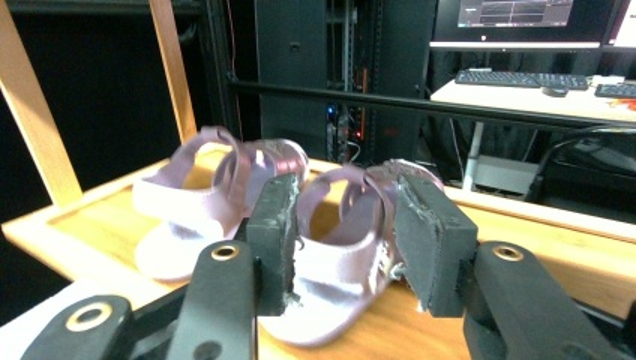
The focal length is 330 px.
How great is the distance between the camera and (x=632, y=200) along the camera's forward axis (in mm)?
945

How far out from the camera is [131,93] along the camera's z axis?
110.1 cm

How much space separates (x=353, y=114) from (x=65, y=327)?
1.98m

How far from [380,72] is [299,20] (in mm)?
644

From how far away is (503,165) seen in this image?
1.45 m

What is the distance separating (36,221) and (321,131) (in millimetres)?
1353

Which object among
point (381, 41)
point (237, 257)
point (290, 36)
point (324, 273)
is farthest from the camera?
point (381, 41)

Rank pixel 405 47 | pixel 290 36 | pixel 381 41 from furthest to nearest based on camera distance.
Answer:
pixel 381 41, pixel 405 47, pixel 290 36

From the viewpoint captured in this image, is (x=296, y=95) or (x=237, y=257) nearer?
(x=237, y=257)

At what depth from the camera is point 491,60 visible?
1.42 meters

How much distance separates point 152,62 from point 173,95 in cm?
95.9

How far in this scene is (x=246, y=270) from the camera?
0.06 m

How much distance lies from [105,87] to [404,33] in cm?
125.4

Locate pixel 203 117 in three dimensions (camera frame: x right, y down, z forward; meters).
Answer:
(-0.508, -0.276, 1.449)

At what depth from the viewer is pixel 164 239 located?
0.22m

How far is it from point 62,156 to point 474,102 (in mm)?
1083

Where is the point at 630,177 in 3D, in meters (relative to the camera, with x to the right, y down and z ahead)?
(0.853, -0.005, 0.882)

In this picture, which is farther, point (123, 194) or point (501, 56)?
point (501, 56)

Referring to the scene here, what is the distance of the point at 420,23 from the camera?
139.2 centimetres

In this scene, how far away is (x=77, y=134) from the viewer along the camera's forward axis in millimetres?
987

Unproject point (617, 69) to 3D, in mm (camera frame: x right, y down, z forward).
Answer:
(1266, -464, 1370)

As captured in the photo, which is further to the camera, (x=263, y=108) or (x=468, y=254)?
(x=263, y=108)

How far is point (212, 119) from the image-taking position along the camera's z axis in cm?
146.2
